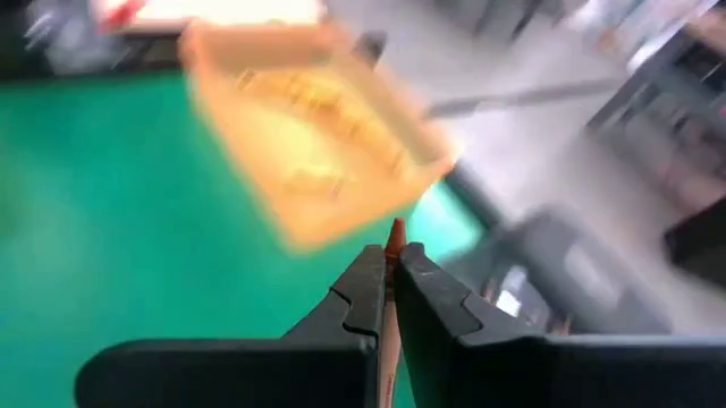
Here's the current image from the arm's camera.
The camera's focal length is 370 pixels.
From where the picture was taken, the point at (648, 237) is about 199.8 centimeters away.
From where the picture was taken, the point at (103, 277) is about 25.7 centimeters away.
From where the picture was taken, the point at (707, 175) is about 261.2 centimeters away.
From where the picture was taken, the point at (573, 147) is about 232.9 centimeters away.
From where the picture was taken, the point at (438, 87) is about 223.9 centimeters away.
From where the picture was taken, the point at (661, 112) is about 256.0 centimeters away.
